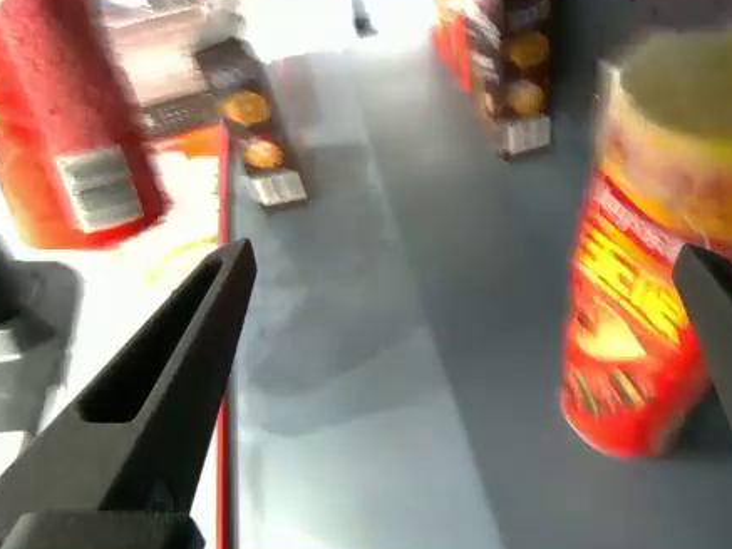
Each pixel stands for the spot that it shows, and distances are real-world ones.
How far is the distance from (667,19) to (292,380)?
0.31m

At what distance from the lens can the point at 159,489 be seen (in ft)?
0.27

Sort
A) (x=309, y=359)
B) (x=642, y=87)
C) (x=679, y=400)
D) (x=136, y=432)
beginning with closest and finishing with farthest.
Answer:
(x=136, y=432)
(x=642, y=87)
(x=679, y=400)
(x=309, y=359)

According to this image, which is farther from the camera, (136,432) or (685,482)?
(685,482)

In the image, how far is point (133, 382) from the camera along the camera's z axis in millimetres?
90

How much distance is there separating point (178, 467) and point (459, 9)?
0.48 metres

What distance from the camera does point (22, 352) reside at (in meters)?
0.57

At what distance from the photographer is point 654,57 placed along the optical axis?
7.04 inches

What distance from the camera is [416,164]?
20.18 inches

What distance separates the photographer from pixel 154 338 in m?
0.10

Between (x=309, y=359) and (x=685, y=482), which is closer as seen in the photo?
(x=685, y=482)

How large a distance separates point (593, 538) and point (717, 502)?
0.07 meters

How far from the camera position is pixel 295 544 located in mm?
301

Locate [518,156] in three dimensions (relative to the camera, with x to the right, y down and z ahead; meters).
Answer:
(0.137, -0.106, 0.481)

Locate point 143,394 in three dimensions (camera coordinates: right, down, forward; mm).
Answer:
(-34, 19, 89)

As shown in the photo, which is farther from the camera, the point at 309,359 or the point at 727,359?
the point at 309,359

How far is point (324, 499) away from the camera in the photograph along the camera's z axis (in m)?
0.31

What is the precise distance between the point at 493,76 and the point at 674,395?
30.0 cm

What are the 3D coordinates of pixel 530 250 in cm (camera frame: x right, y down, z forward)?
(12.7, -1.8, 41.2)

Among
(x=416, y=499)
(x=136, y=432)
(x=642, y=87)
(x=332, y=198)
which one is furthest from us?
(x=332, y=198)

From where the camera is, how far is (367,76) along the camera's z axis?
647mm

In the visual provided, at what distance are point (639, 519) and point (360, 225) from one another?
0.30 m

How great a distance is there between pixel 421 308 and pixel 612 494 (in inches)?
6.84
